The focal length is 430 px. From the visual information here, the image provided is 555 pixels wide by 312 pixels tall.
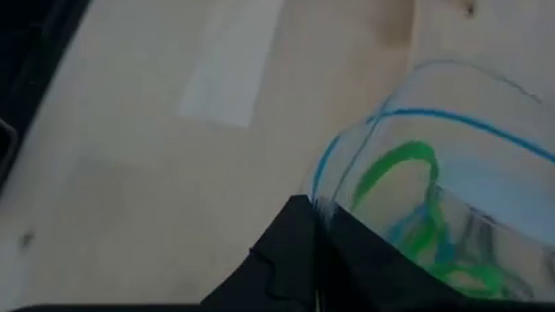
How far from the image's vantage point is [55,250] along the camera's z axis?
214 mm

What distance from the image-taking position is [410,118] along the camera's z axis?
260 mm

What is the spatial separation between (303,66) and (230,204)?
0.318 feet

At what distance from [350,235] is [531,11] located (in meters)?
0.291

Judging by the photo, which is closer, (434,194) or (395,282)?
(395,282)

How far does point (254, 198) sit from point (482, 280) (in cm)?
12.7

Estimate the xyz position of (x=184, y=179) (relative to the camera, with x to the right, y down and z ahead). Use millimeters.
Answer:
(-50, 12, 233)

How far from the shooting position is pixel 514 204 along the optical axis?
24.9 centimetres

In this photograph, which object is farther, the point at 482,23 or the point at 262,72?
the point at 482,23

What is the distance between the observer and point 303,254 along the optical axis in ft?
0.243

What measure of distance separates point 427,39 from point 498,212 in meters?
0.116

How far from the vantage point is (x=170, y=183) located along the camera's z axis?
0.231 m

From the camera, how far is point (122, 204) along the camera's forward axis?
0.737ft

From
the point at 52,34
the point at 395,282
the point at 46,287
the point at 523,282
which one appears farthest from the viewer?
the point at 52,34

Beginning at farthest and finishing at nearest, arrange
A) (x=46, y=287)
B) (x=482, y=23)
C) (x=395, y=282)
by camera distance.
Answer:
(x=482, y=23), (x=46, y=287), (x=395, y=282)

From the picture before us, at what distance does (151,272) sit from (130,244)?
1.8 centimetres

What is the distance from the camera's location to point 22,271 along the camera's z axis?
0.209m

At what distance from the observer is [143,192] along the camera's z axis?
228mm

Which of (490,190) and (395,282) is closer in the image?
(395,282)

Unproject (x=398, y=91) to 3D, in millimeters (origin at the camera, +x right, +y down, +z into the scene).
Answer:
(73, -39, 264)

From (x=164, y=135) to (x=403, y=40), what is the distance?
6.35 inches

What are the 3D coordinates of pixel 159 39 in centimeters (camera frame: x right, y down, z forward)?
(-7.3, -7.2, 26.3)

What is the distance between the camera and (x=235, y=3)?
0.278 m
